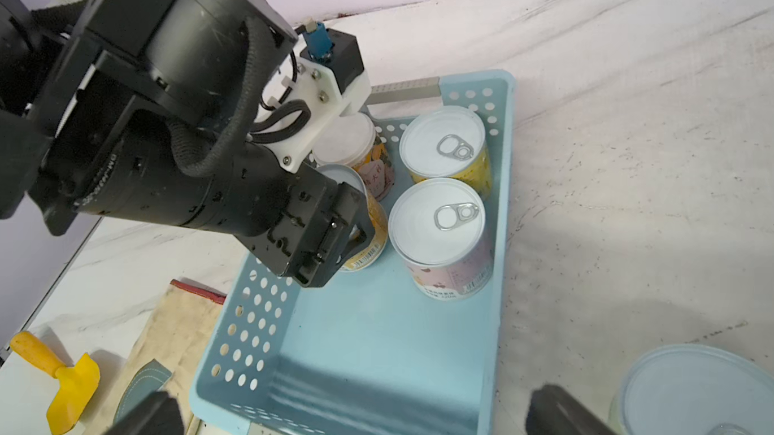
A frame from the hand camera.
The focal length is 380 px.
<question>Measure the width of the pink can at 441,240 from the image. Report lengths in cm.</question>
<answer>roughly 6.7cm</answer>
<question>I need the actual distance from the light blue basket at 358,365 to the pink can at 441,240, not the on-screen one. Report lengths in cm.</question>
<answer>Best guess: 12.7cm.</answer>
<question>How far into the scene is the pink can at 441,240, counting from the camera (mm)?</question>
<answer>Somewhere near 285mm.</answer>
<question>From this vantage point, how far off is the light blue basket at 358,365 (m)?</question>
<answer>The depth is 0.324m.</answer>
